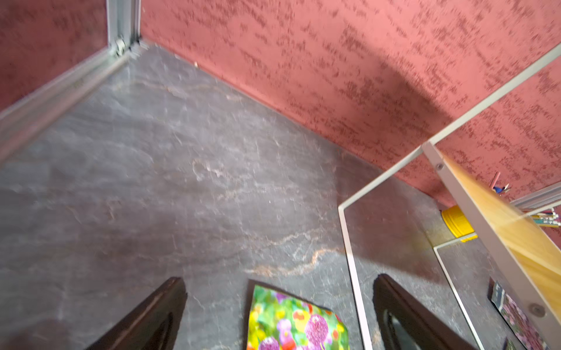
How far is the point at 237,248 from where the picture was taken? (in millimetres)
Answer:
212
how far away is the point at 255,120 from the camera in this shot
(in millimetres)
Answer:
361
Which of these two is further from the camera: the point at 215,139, the point at 463,150?
Answer:
point at 463,150
